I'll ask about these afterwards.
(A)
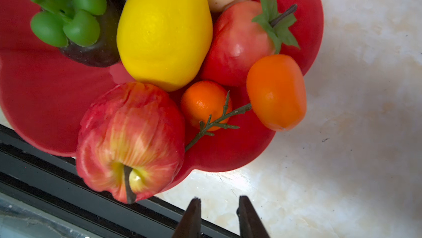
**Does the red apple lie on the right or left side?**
Left.

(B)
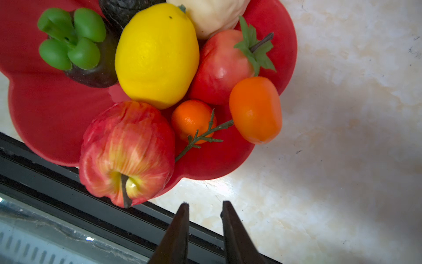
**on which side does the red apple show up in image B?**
Left.

